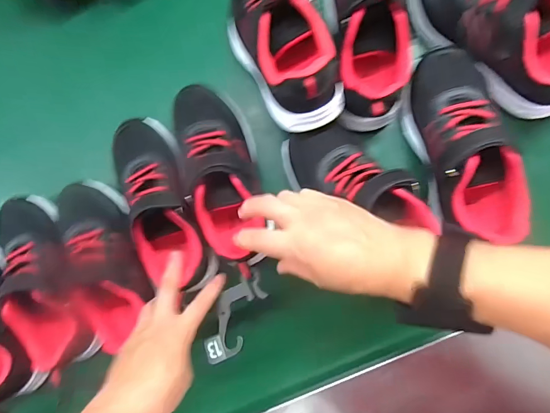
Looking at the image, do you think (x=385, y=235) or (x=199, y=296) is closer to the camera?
(x=385, y=235)

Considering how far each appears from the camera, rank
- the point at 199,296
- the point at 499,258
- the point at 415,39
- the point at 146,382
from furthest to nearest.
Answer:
the point at 415,39 → the point at 199,296 → the point at 146,382 → the point at 499,258

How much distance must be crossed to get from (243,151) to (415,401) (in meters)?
0.322

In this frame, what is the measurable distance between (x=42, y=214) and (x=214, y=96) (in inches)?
9.86

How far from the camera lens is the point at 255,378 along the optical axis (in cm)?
44.1

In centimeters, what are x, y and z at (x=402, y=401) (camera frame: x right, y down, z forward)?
(13.3, 20.7, 38.3)

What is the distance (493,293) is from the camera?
227 mm

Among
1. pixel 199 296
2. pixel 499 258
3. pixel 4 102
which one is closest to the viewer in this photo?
pixel 499 258

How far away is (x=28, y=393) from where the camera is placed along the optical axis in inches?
16.00

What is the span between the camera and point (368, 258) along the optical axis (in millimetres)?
263

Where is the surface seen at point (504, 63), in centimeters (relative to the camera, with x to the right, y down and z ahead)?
(22.3, -14.0, 36.3)

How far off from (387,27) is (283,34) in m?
0.101

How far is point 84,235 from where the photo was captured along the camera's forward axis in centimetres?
37.5

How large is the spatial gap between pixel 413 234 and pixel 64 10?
1.741 feet

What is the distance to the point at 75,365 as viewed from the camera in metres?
0.381

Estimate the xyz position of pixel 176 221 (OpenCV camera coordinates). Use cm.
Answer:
(-10.3, 1.5, 35.6)

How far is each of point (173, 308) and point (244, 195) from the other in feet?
0.424

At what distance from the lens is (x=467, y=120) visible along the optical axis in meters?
0.349

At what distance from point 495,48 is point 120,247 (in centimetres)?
43.8

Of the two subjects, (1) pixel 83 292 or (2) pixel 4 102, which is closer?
(1) pixel 83 292

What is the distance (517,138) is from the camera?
41.8cm

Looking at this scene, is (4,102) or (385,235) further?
(4,102)

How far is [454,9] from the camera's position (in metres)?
0.372
